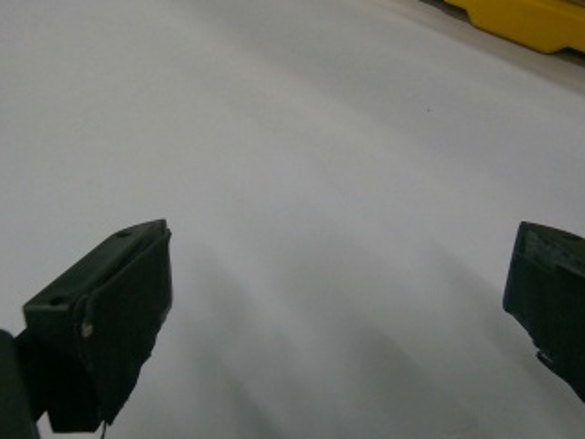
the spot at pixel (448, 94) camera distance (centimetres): 21.0
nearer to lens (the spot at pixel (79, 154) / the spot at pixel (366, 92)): spot at pixel (79, 154)
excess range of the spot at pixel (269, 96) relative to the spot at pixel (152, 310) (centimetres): 13.0
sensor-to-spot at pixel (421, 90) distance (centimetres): 21.1
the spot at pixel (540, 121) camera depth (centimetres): 19.4
